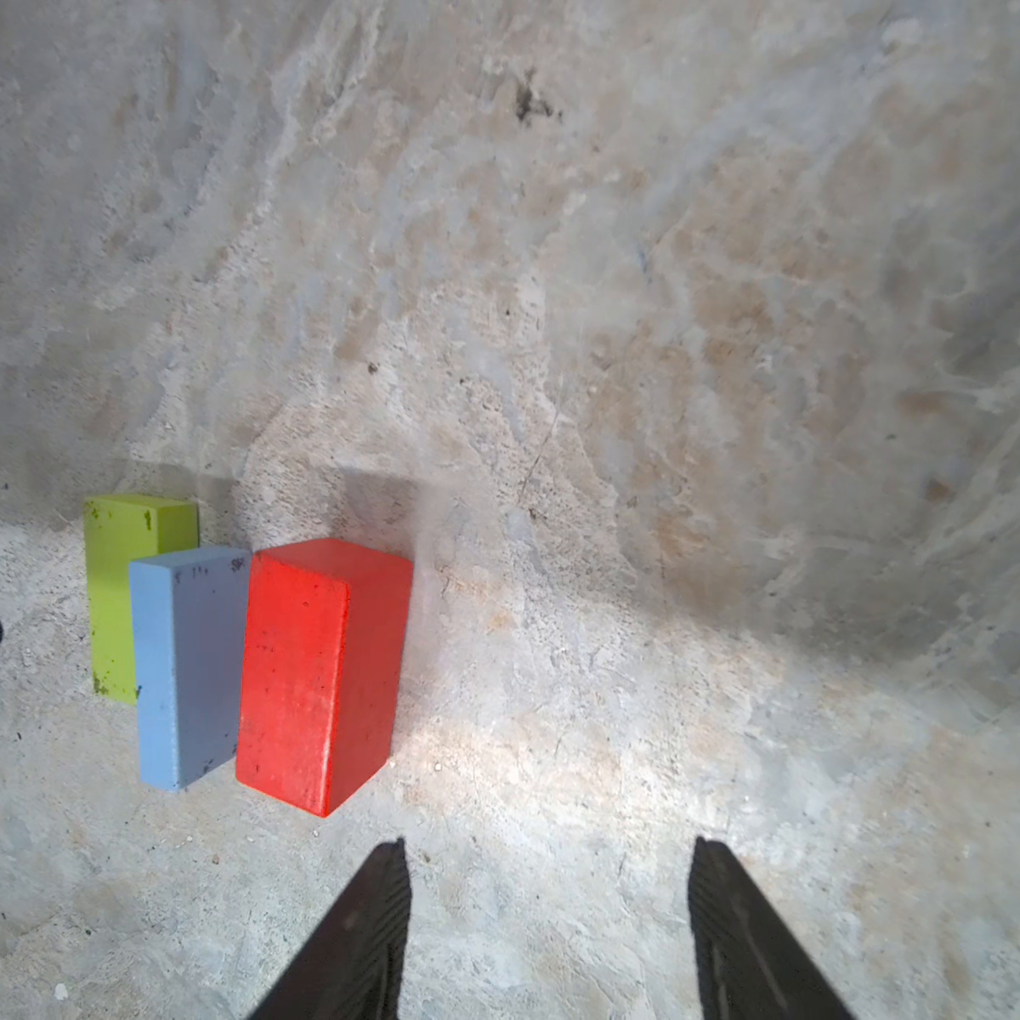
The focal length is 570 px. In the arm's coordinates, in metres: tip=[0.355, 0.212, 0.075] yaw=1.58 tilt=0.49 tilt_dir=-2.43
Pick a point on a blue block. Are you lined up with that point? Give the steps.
Blue block: pixel (189, 589)
Going straight down, the gripper lands at: (614, 733)
Offset right in the image ≈ -0.109 m
Offset up in the image ≈ 0.035 m
Image right, in the arm's axes = (cos(yaw), sin(yaw)) = (cos(1.58), sin(1.58)) = (-0.009, 1.000)
Image up, in the arm's axes = (-sin(yaw), cos(yaw)) = (-1.000, -0.009)
Move = offset right × image right + offset up × image up = -0.109 × (-0.009, 1.000) + 0.035 × (-1.000, -0.009) = (-0.034, -0.109) m
Target = tip + move = (0.355, 0.212) + (-0.034, -0.109) = (0.321, 0.103) m
Distance to move = √((-0.034)² + (-0.109)²) = 0.114 m
Lined up (within 0.02 m)? 0.114 ≥ 0.02, so no
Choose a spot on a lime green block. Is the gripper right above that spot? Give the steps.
Lime green block: pixel (132, 525)
Going straight down, the gripper lands at: (614, 733)
Offset right in the image ≈ -0.141 m
Offset up in the image ≈ 0.049 m
Image right, in the arm's axes = (cos(yaw), sin(yaw)) = (cos(1.58), sin(1.58)) = (-0.009, 1.000)
Image up, in the arm's axes = (-sin(yaw), cos(yaw)) = (-1.000, -0.009)
Move = offset right × image right + offset up × image up = -0.141 × (-0.009, 1.000) + 0.049 × (-1.000, -0.009) = (-0.048, -0.141) m
Target = tip + move = (0.355, 0.212) + (-0.048, -0.141) = (0.307, 0.071) m
Distance to move = √((-0.048)² + (-0.141)²) = 0.149 m
Lined up (within 0.02 m)? 0.149 ≥ 0.02, so no
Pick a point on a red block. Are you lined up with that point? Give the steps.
Red block: pixel (331, 589)
Going straight down, the gripper lands at: (614, 733)
Offset right in the image ≈ -0.062 m
Offset up in the image ≈ 0.038 m
Image right, in the arm's axes = (cos(yaw), sin(yaw)) = (cos(1.58), sin(1.58)) = (-0.009, 1.000)
Image up, in the arm's axes = (-sin(yaw), cos(yaw)) = (-1.000, -0.009)
Move = offset right × image right + offset up × image up = -0.062 × (-0.009, 1.000) + 0.038 × (-1.000, -0.009) = (-0.037, -0.062) m
Target = tip + move = (0.355, 0.212) + (-0.037, -0.062) = (0.318, 0.150) m
Distance to move = √((-0.037)² + (-0.062)²) = 0.072 m
Lined up (within 0.02 m)? 0.072 ≥ 0.02, so no
